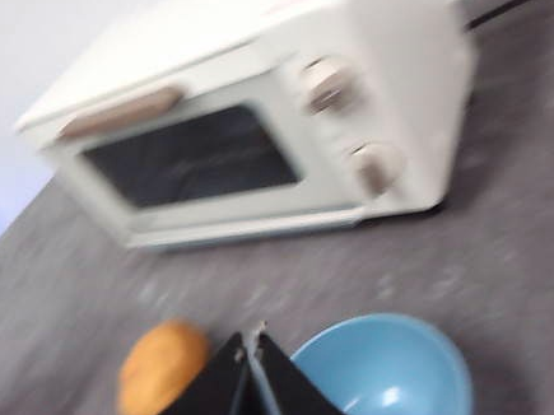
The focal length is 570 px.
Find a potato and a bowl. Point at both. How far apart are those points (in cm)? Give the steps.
Potato: at (161, 371), depth ≈ 43.6 cm
Bowl: at (385, 383), depth ≈ 37.0 cm
Offset across the image ≈ 15.4 cm
Depth offset = 43.6 − 37.0 = 6.6 cm
Distance = √(offset across the image² + depth offset²) = √(15.4² + 6.6²) = 16.8 cm
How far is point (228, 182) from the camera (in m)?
0.514
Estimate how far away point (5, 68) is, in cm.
103.5
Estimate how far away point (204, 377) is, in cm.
10.6
